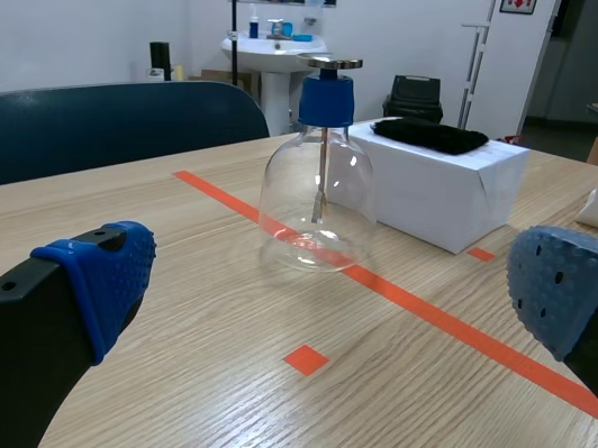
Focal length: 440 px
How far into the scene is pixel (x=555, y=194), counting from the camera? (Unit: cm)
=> 56.4 cm.
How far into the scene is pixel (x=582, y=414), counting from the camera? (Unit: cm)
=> 23.9 cm.
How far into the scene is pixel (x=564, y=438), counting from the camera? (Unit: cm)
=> 22.3 cm.
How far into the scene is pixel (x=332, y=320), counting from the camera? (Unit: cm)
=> 29.8 cm.
